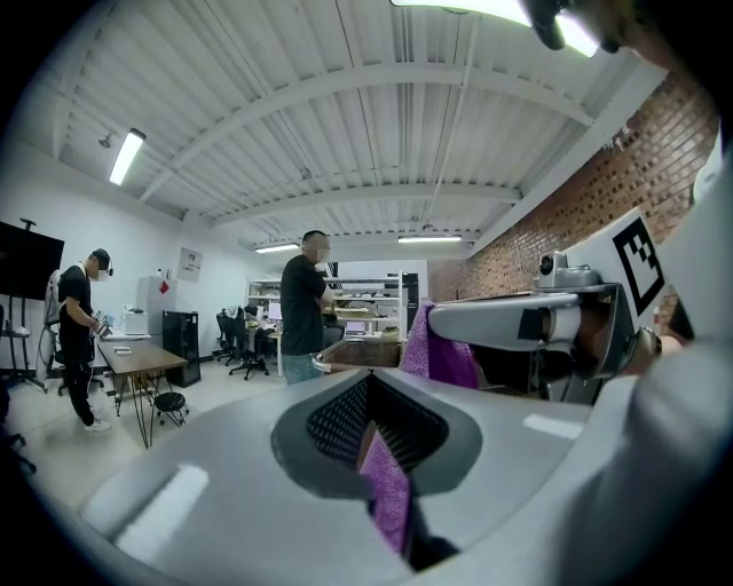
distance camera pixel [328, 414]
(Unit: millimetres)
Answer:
Roughly 67 mm from the viewpoint.
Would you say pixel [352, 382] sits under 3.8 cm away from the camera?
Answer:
no
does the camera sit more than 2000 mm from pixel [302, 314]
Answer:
no
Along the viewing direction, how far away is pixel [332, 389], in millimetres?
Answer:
Roughly 77 mm from the viewpoint.
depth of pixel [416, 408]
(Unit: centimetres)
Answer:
Roughly 6.8 cm.
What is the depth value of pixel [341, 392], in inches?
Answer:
Estimated at 3.0 in.
